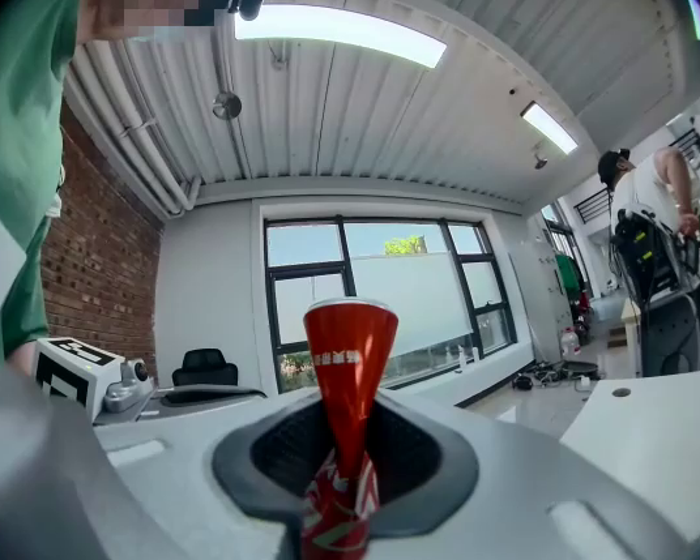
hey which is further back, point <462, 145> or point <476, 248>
point <476, 248>
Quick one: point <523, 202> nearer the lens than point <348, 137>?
no
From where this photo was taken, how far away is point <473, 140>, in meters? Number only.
1.82
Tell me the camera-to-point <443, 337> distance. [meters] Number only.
2.37
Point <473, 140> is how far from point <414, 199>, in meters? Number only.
1.04
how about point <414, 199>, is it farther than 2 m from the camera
yes
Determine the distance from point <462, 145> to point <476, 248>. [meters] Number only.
1.75
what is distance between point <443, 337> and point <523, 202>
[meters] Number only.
3.39
